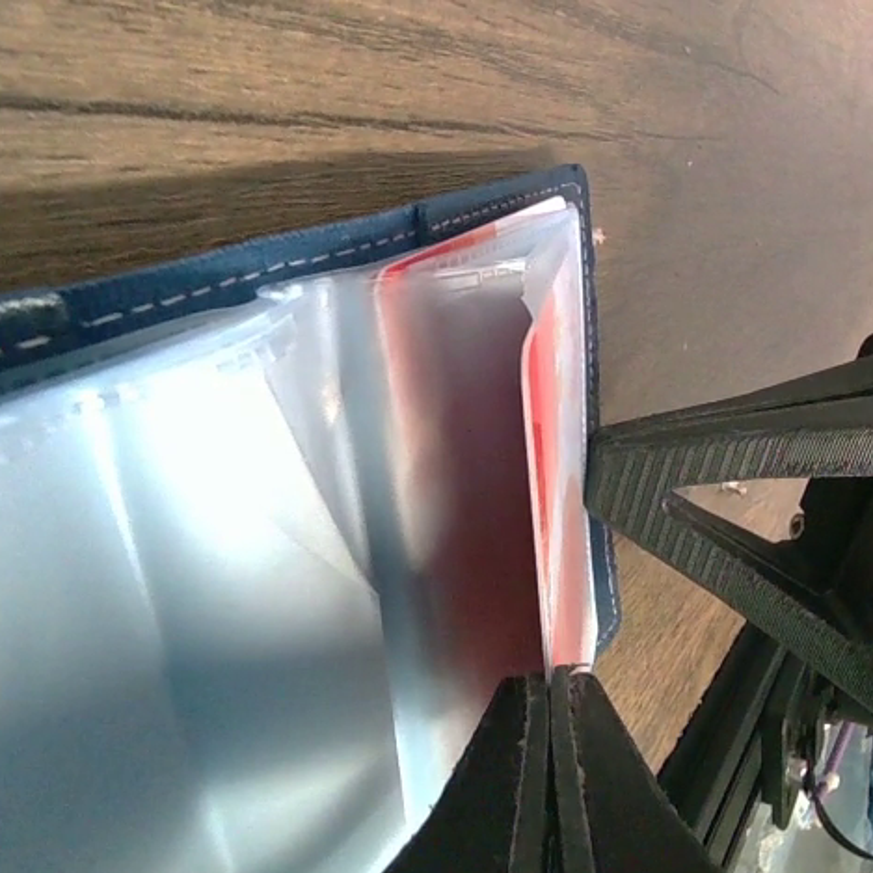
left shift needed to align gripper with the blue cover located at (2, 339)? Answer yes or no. Yes
